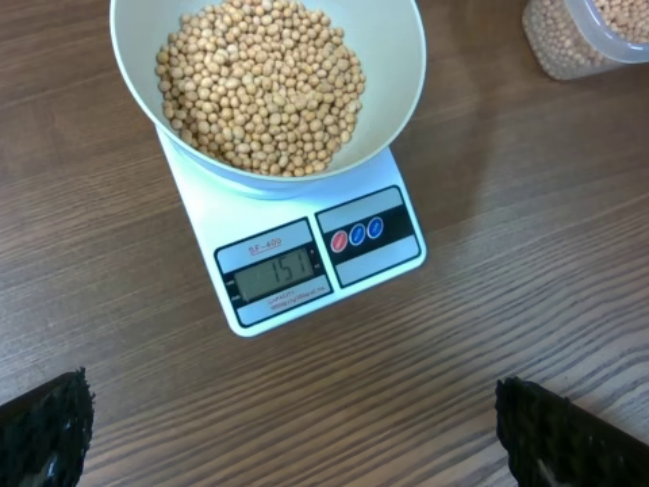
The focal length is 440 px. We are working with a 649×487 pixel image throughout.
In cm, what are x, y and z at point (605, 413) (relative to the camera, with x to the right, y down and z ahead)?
(22.5, 13.6, 35.9)

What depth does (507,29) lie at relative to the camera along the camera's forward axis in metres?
0.401

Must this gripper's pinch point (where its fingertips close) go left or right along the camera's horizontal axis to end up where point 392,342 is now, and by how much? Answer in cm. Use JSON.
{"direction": "right", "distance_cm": 5.5}

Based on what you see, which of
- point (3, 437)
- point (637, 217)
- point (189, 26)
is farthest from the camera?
point (637, 217)

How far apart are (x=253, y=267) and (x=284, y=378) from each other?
3.15 inches

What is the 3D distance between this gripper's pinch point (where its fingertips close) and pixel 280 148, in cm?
19.6

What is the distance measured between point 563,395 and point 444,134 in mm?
229

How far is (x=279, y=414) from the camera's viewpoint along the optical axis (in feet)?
0.971

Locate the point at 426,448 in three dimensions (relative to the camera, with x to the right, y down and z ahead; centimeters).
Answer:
(7.3, 14.7, 31.7)

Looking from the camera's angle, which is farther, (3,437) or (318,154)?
(318,154)

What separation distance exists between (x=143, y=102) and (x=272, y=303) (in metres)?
0.146

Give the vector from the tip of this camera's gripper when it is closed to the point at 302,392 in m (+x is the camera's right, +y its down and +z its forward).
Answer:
(-0.011, 0.069, 0.207)

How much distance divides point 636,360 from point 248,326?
0.325 m

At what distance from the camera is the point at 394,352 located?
0.323 meters

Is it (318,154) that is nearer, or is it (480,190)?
(318,154)

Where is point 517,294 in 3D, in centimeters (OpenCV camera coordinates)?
(15.4, 4.1, 35.7)

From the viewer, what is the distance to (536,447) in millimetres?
87

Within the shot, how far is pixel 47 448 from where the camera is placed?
0.258 feet

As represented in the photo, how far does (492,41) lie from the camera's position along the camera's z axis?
39.5cm

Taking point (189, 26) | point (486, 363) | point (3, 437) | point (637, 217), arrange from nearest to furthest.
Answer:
point (3, 437) → point (189, 26) → point (486, 363) → point (637, 217)

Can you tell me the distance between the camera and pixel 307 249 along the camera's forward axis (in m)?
0.301

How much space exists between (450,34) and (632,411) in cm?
34.9

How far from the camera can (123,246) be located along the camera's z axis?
0.947 ft

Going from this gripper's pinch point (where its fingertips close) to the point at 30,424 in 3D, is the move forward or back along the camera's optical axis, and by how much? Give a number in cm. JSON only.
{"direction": "back", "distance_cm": 2.2}

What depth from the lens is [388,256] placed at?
0.318 meters

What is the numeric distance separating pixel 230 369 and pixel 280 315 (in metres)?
0.050
